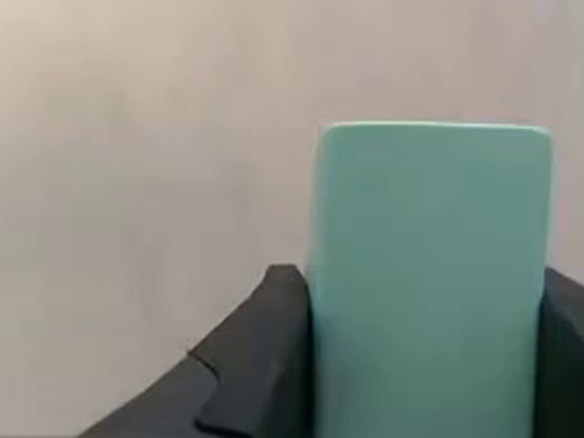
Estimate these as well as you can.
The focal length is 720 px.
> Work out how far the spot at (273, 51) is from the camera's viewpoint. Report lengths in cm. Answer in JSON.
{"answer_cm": 20.3}
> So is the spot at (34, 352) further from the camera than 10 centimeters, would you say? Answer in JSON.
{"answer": true}
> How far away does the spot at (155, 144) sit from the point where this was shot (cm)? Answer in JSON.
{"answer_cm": 19.7}
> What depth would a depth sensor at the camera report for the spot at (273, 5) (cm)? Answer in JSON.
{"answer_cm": 20.0}
